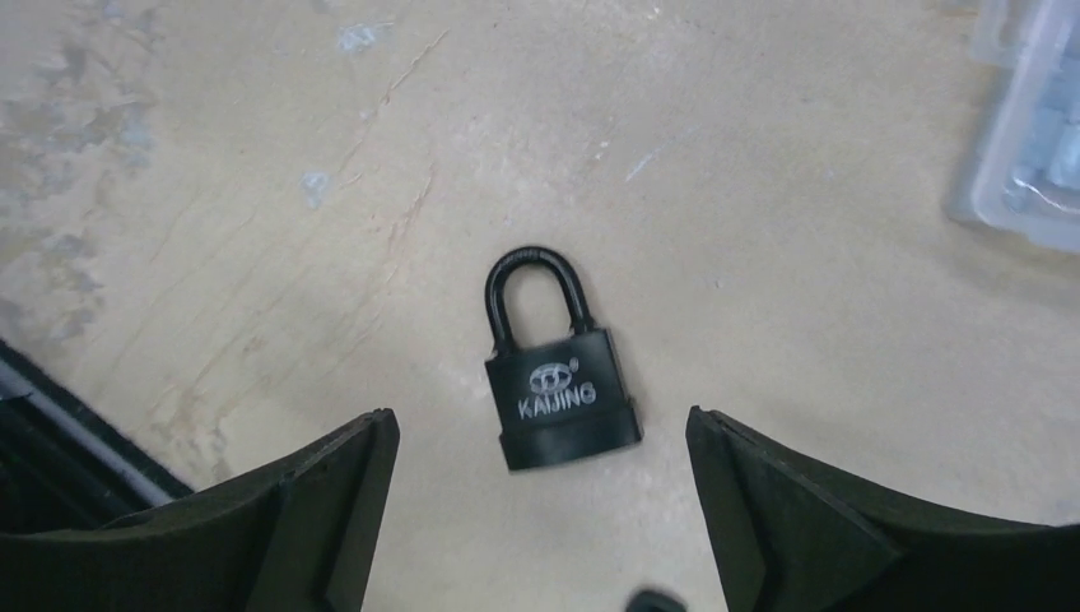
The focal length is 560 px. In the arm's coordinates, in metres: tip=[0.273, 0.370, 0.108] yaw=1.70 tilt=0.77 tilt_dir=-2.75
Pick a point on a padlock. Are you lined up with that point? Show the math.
Padlock: pixel (558, 389)
Spot straight below the gripper: (588, 369)
Error right in the picture: about -0.011 m
Error up in the picture: about -0.008 m
Picture right, in the arm's axes = (cos(yaw), sin(yaw)) = (cos(1.70), sin(1.70)) = (-0.129, 0.992)
Picture up, in the arm's axes = (-sin(yaw), cos(yaw)) = (-0.992, -0.129)
Move = error right * picture right + error up * picture up = -0.011 * (-0.129, 0.992) + (-0.008) * (-0.992, -0.129) = (0.009, -0.010) m
New position = tip + move = (0.273, 0.370) + (0.009, -0.010) = (0.282, 0.360) m
Length of the move = sqrt(0.009^2 + (-0.010)^2) = 0.013 m
Lined up (within 0.02 m)? 0.013 < 0.02, so yes
